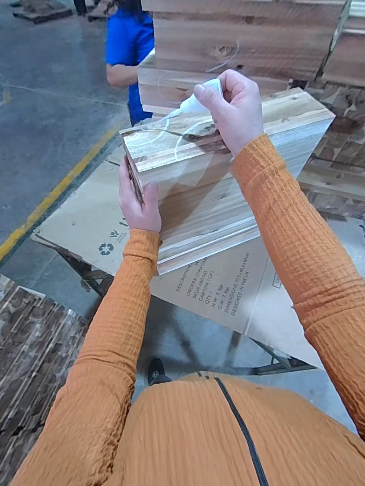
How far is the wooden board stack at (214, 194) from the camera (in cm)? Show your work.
Opposite edges: (130, 173), (334, 115)
Real size ≈ 49.9 cm
Size in the image = √((334 - 130)² + (173 - 115)²) = 212 px
Focal length ≈ 220 px
Depth = focal length × real size / size in the image = 220 × 49.9 / 212 = 51.8 cm
